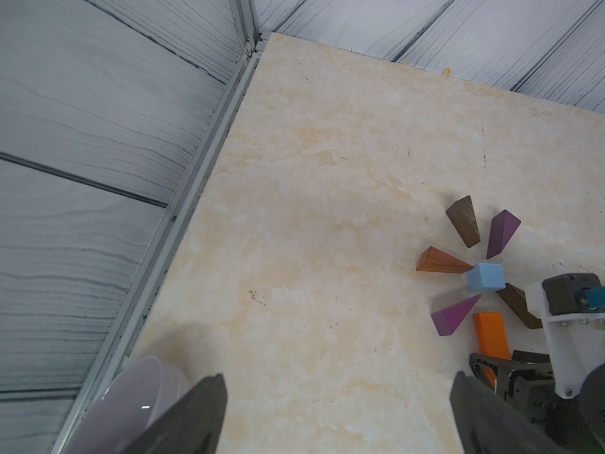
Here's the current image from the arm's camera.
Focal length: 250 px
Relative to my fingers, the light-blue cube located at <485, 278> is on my right.
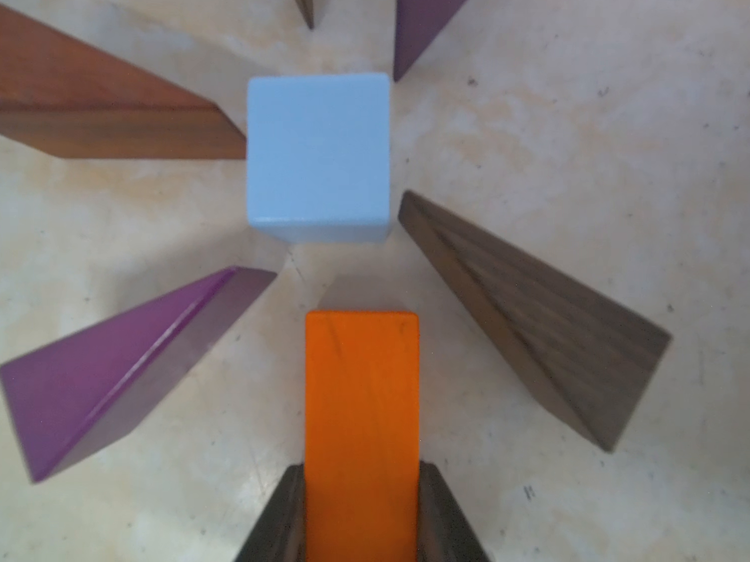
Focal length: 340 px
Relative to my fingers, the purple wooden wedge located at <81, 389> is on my left.
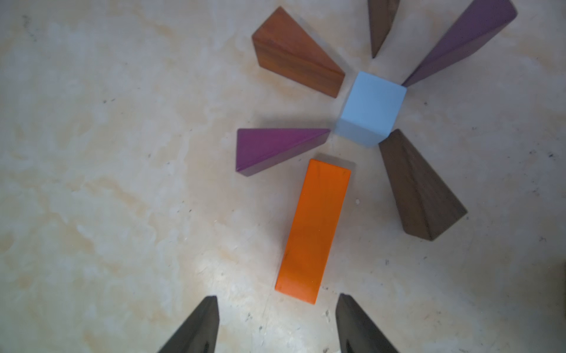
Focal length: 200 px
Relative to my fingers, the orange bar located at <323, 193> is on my right.
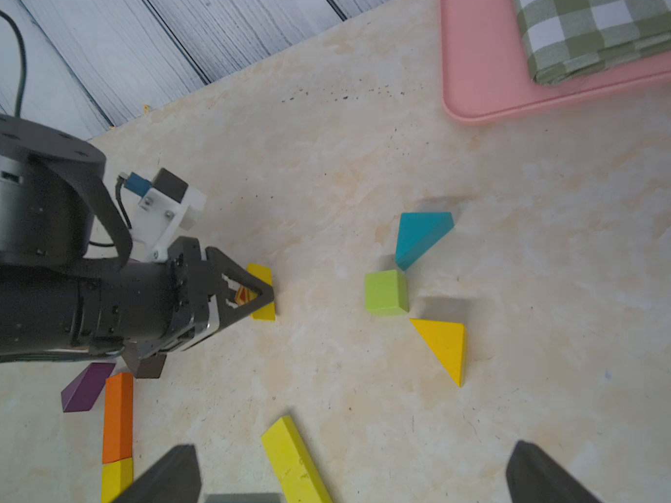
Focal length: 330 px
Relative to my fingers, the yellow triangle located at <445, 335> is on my right.
